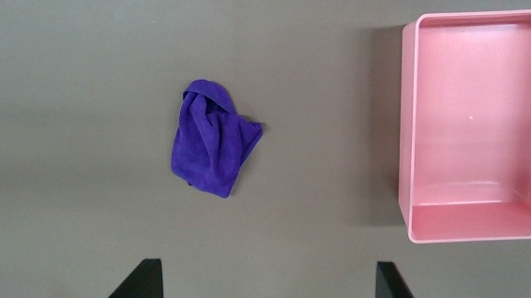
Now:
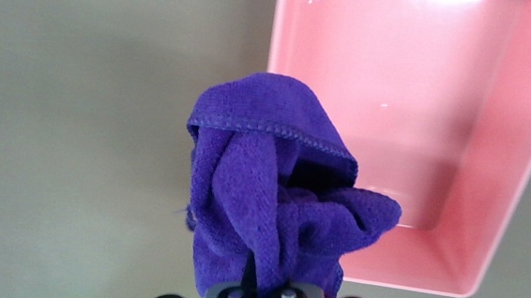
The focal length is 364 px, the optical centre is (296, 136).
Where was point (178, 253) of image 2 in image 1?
[337, 258]
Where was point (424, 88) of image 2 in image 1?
[496, 100]
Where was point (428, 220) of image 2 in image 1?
[519, 194]
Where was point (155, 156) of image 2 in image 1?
[316, 187]
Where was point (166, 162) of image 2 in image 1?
[324, 190]
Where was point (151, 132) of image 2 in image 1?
[312, 170]
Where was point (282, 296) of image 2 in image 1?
on the gripper
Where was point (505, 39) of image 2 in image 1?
out of view
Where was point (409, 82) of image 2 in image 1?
[485, 99]
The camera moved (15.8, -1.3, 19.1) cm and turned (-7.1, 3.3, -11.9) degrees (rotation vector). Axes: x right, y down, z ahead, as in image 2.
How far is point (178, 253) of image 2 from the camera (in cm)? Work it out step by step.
Match in image 1: (337, 258)
Lens distortion: small
Without the rotation = (337, 258) rotated by (7.1, -3.3, 11.9) degrees = (295, 213)
Disparity in x = 295 − 178 = 117 px
Pixels from centre = 295 − 296 = -1 px
Depth = (focal length × move right − pixels from centre × move ahead) / disparity = (364 × 15.8 − (-1) × 19.1) / 117 = (5751.2 − (-19.1)) / 117 = 5770.3 / 117 = 49.3 cm
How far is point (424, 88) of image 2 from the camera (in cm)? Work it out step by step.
Match in image 1: (496, 100)
Lens distortion: small
Without the rotation = (496, 100) rotated by (7.1, -3.3, 11.9) degrees = (480, 95)
Disparity in x = 480 − 424 = 56 px
Pixels from centre = 480 − 296 = 184 px
Depth = (focal length × move right − pixels from centre × move ahead) / disparity = (364 × 15.8 − 184 × 19.1) / 56 = (5751.2 − 3514.4) / 56 = 2236.8 / 56 = 39.9 cm
